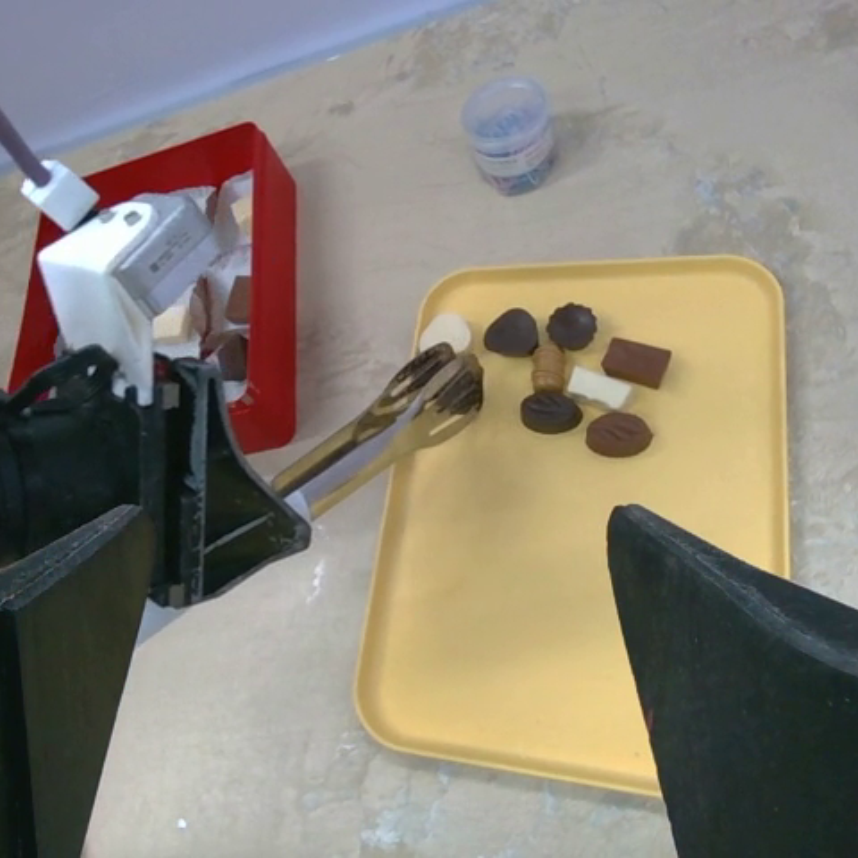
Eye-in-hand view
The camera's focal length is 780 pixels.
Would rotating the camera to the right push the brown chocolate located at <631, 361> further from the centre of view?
no
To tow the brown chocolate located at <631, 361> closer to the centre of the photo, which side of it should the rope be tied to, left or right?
left
